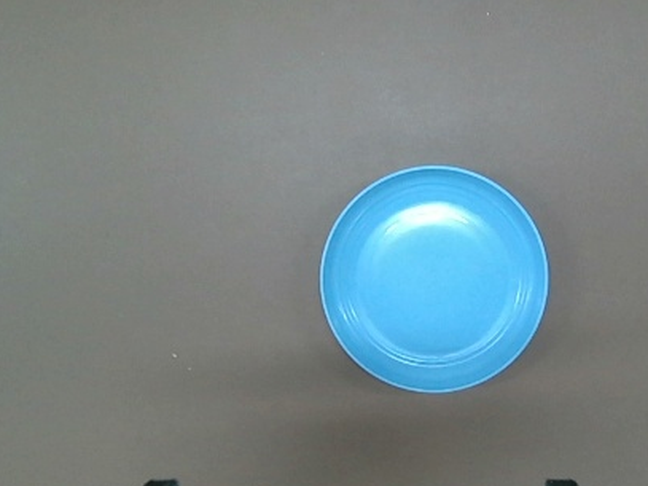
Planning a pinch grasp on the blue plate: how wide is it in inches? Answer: 7.8
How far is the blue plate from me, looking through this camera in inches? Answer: 21.7
